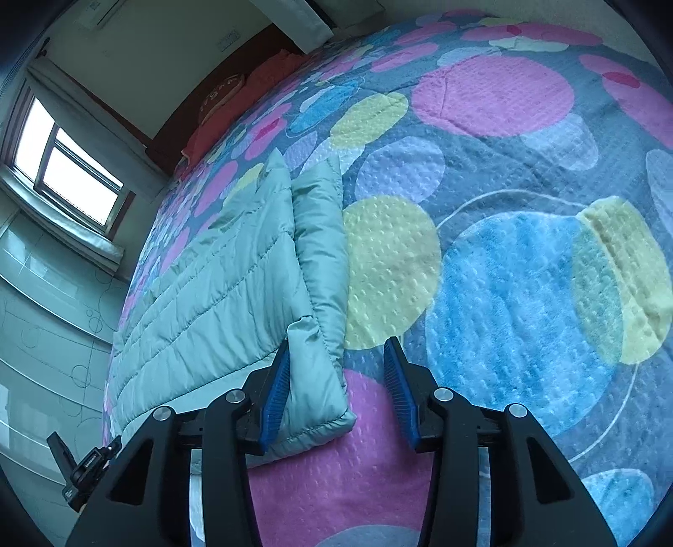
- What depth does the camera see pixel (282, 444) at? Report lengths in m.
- Estimated at 0.104 meters.
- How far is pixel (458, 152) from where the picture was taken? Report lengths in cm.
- It's 15.0 centimeters away.
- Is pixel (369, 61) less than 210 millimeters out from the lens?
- No
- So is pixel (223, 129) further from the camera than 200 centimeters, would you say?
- No
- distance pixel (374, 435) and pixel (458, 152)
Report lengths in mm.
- Roughly 181 millimeters in a straight line.
